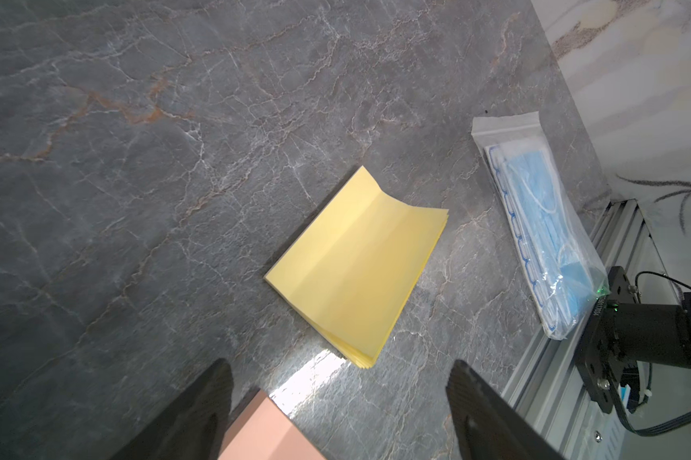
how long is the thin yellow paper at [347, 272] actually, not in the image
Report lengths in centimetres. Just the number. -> 10.4
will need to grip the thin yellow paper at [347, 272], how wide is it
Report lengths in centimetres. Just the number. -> 7.2
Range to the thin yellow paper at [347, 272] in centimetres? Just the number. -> 17.1
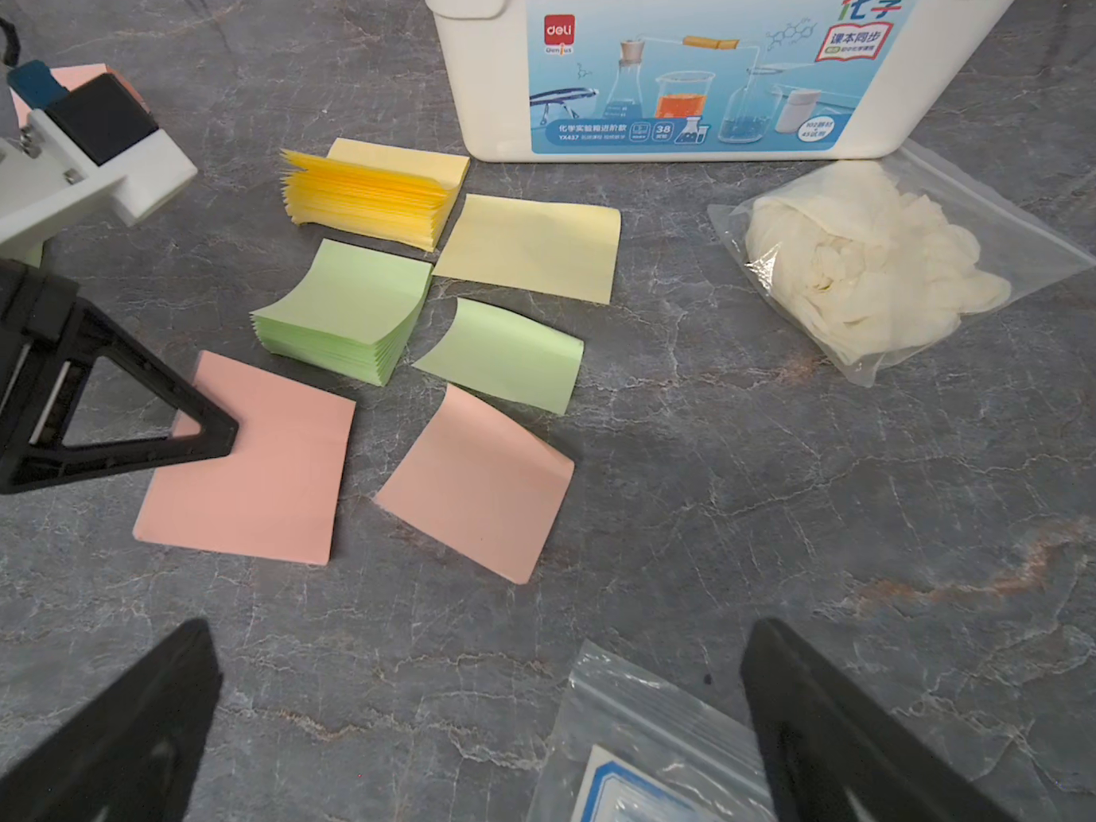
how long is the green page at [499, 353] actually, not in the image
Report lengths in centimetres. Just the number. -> 7.6
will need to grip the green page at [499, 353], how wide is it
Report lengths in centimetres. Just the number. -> 4.6
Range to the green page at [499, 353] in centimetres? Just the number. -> 29.7
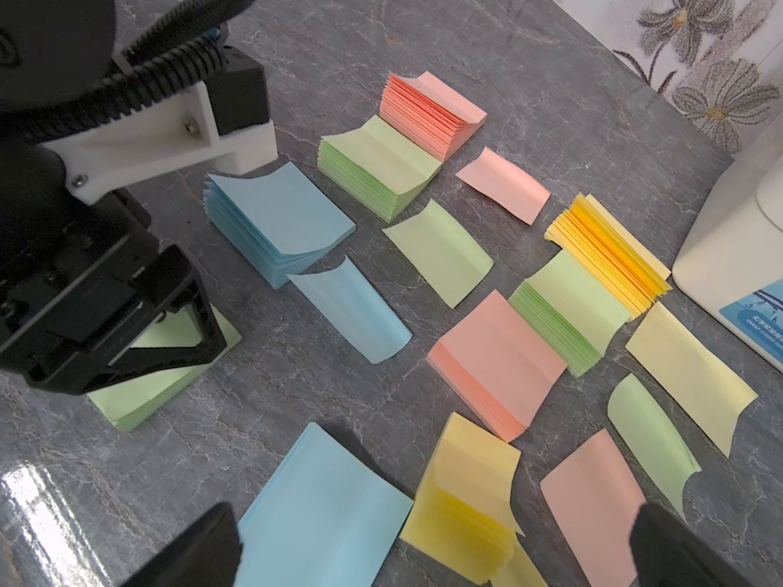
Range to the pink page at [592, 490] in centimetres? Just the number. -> 27.6
